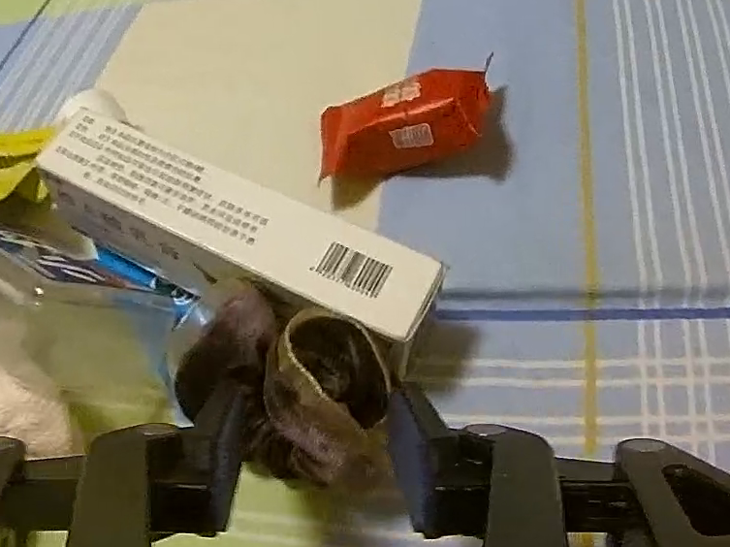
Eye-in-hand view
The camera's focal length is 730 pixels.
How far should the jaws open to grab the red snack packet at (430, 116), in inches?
1.1 inches wide.
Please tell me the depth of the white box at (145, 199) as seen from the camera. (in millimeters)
About 205 millimeters.
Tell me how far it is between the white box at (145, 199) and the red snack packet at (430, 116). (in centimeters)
Straight line: 9.4 centimeters.
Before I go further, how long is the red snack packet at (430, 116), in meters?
Maybe 0.059 meters.
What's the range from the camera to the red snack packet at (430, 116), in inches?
9.1 inches, roughly.
